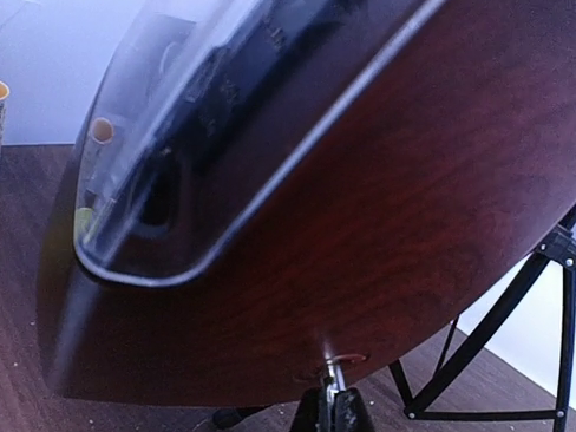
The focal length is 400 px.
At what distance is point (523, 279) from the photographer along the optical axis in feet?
0.995

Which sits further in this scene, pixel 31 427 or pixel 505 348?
pixel 505 348

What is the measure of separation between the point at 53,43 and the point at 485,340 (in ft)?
2.289

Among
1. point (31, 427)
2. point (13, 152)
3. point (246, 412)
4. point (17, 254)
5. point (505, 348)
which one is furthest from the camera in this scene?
point (505, 348)

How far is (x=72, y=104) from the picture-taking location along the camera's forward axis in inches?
23.84

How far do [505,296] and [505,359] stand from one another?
1.262 ft

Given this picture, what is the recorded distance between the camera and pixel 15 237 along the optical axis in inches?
14.87

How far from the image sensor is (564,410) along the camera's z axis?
280 mm

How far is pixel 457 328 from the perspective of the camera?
61.9 cm

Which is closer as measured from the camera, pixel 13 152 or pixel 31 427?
pixel 31 427

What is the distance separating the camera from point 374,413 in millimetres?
392

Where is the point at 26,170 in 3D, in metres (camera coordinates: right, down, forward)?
(-0.369, -0.057, 0.480)

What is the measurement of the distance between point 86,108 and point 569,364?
2.538 feet

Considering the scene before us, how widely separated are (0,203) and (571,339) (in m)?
0.622

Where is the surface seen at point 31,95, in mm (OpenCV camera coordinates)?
(-416, -183, 533)

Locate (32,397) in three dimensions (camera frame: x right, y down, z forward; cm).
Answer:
(-20.2, 14.3, 25.1)

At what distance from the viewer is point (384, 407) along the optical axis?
1.330 ft

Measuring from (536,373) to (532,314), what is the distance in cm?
11.4

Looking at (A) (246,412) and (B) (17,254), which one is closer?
(A) (246,412)

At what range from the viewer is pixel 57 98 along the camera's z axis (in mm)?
576

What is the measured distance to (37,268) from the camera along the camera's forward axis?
0.361m

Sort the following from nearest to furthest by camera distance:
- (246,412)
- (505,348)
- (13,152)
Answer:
(246,412)
(13,152)
(505,348)

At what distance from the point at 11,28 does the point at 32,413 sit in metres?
0.510
